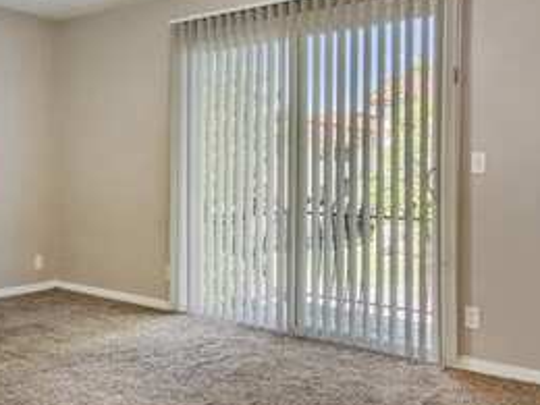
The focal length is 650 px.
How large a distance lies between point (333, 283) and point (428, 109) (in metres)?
1.25

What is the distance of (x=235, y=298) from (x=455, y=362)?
1538mm

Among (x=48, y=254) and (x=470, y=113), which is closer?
(x=470, y=113)

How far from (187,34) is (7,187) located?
82.6 inches

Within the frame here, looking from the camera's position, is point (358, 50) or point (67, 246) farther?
point (67, 246)

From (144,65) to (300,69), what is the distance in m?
1.50

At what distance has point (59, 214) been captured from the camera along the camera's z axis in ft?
19.4

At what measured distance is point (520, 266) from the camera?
13.0 ft

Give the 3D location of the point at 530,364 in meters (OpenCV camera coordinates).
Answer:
(1.33, 0.86, 3.96)

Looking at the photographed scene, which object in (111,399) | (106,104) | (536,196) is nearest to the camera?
(111,399)

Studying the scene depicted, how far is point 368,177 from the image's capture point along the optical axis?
170 inches

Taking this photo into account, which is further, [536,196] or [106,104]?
[106,104]

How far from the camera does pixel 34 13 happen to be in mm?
5544

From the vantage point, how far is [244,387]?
3.52 metres

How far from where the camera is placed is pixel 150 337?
4371mm

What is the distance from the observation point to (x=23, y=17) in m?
5.51

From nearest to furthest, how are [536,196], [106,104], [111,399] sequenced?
[111,399] → [536,196] → [106,104]

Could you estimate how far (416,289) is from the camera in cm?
417

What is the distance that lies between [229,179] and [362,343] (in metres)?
1.47

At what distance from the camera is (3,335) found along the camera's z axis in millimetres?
4166

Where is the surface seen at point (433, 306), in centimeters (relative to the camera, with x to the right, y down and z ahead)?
(90, 60, 415)

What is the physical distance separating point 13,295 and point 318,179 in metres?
2.88

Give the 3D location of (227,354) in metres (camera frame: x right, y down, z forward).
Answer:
(-0.29, 0.94, 4.10)
